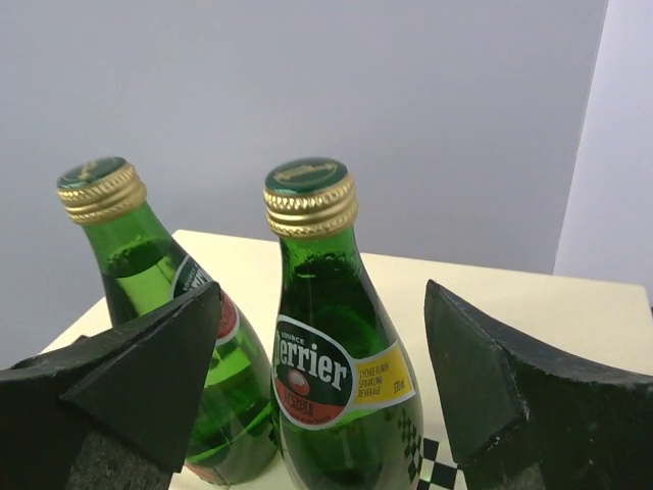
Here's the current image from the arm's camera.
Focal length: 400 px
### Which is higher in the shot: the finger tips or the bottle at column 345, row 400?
the finger tips

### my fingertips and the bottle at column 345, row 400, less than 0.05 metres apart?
yes

